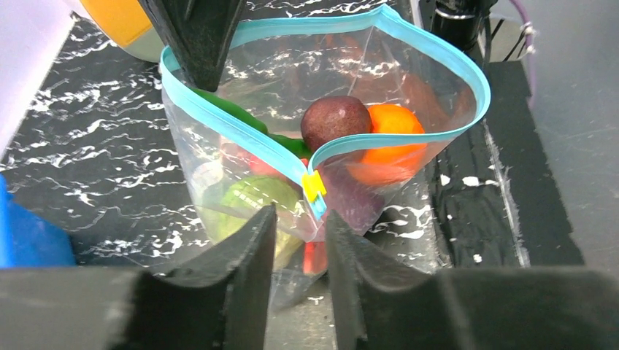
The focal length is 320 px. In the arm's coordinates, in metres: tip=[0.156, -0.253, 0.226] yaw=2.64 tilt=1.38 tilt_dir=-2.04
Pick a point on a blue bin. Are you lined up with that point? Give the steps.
Blue bin: pixel (35, 244)
Going straight down, the gripper lands at: (337, 292)
Error right in the picture ~ -0.334 m
Error up in the picture ~ 0.048 m
Picture right, in the arm's axes = (cos(yaw), sin(yaw)) = (cos(2.64), sin(2.64)) = (-0.877, 0.481)
Picture up, in the arm's axes = (-sin(yaw), cos(yaw)) = (-0.481, -0.877)
Move = error right * picture right + error up * picture up = -0.334 * (-0.877, 0.481) + 0.048 * (-0.481, -0.877) = (0.270, -0.203) m
Goal = tip + move = (0.156, -0.253) + (0.270, -0.203) = (0.426, -0.456) m
Length of the move = sqrt(0.270**2 + (-0.203)**2) = 0.338 m
Lined up (within 0.02 m)? 0.338 >= 0.02, so no
